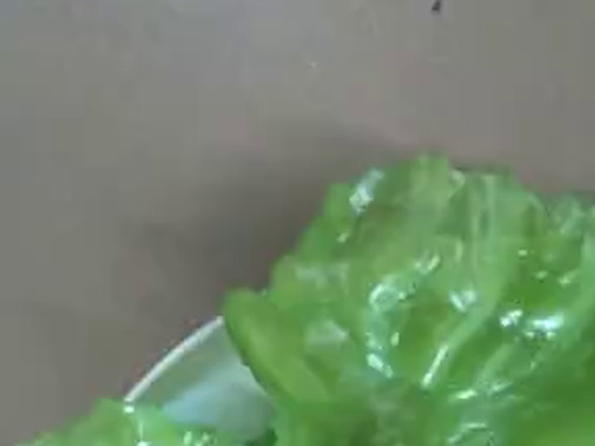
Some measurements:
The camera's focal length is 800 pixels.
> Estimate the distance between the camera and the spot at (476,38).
Around 15.2 cm.
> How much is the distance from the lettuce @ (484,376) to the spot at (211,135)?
Around 7.2 cm.
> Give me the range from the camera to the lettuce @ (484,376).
Around 14.4 cm.
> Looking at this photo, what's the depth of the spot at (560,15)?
Around 14.9 cm.
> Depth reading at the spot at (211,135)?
Around 16.4 cm.
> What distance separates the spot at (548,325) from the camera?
Around 14.3 cm.
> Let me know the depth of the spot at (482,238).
Around 14.4 cm.
